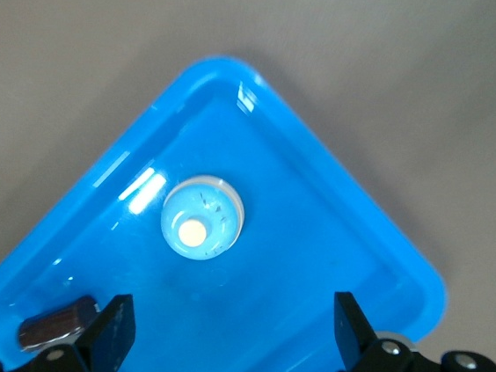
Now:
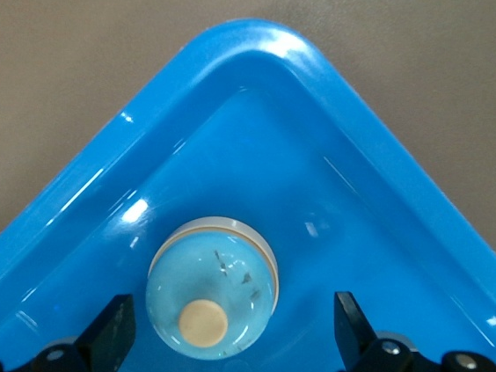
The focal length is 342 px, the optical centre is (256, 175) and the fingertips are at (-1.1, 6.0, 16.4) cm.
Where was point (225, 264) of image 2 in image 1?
[206, 201]
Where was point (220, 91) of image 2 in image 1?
[204, 99]
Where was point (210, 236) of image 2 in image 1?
[199, 185]
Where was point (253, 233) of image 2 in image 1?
[226, 185]
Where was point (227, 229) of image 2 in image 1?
[209, 183]
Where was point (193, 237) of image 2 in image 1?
[189, 186]
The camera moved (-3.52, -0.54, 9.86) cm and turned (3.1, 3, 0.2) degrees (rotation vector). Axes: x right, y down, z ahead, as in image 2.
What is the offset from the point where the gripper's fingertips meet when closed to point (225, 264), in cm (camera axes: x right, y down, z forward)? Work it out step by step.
In image 1: (206, 201)
Lens distortion: small
Without the rotation = (206, 201) rotated by (-3.1, -3, -0.2) degrees = (187, 220)
Parallax in y = 220 - 264 = -44 px
Pixels from centre = 220 - 175 = 45 px
Depth = (focal length · move down - pixels from centre · move ahead) / parallax = (342 · (-0.54) - 45 · 9.86) / (-44) = (-184.68 - 443.7) / (-44) = -628.38 / (-44) = 14.3 cm
Right of the camera = (x - centre x) · depth / focal length = (225 - 256) · 14.3 / 342 = -1.3 cm
Down from the camera = (y - centre y) · depth / focal length = (264 - 175) · 14.3 / 342 = 3.7 cm
Offset = (right, down, depth) - fingertips = (-1.3, 3.7, 14.3) - (-1.1, 6.0, 16.4) = (-0.2, -2.3, -2.1) cm
If I closed now, would that point be between the fingertips? no
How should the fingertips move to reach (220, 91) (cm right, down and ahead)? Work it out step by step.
In image 1: (204, 99)
Lens distortion: small
Without the rotation = (204, 99) rotated by (-3.1, -3, -0.2) degrees = (186, 118)
Parallax in x = 186 - 220 = -34 px
Pixels from centre = 186 - 256 = -70 px
Depth = (focal length · move right - pixels from centre · move ahead) / parallax = (342 · (-3.52) - (-70) · 9.86) / (-34) = (-1203.84 - (-690.2)) / (-34) = -513.64 / (-34) = 15.1 cm
Right of the camera = (x - centre x) · depth / focal length = (220 - 256) · 15.1 / 342 = -1.6 cm
Down from the camera = (y - centre y) · depth / focal length = (91 - 175) · 15.1 / 342 = -3.7 cm
Offset = (right, down, depth) - fingertips = (-1.6, -3.7, 15.1) - (-1.1, 6.0, 16.4) = (-0.5, -9.7, -1.3) cm
If I closed now, would that point be between the fingertips? no
